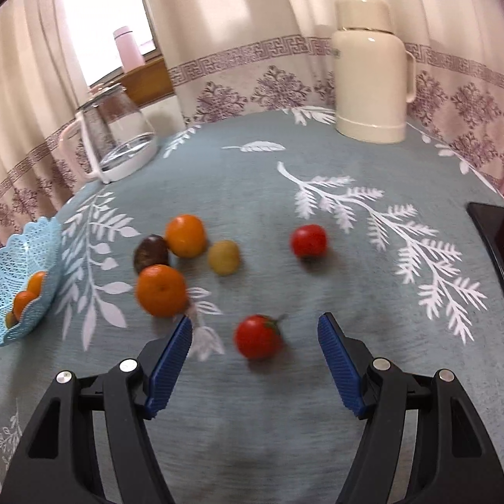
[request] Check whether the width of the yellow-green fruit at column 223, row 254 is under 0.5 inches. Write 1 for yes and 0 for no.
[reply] 0
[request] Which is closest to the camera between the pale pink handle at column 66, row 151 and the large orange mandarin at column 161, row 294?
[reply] large orange mandarin
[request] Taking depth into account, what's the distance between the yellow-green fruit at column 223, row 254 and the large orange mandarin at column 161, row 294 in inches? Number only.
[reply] 2.2
